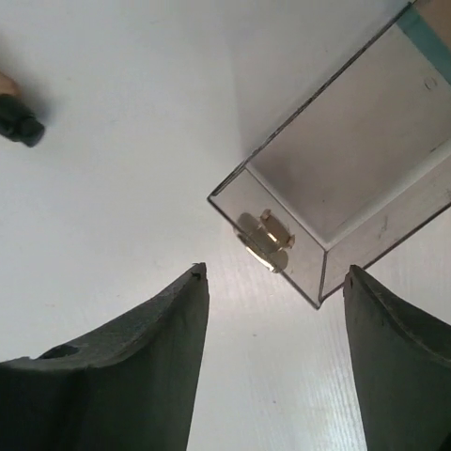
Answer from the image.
Q: To centre the dark cap at <9, 117> in view, should the wrist camera pan right or left?
A: left
Q: Is the horizontal gap from the dark cap at <9, 117> to the right edge bigger than half the image width?
A: yes
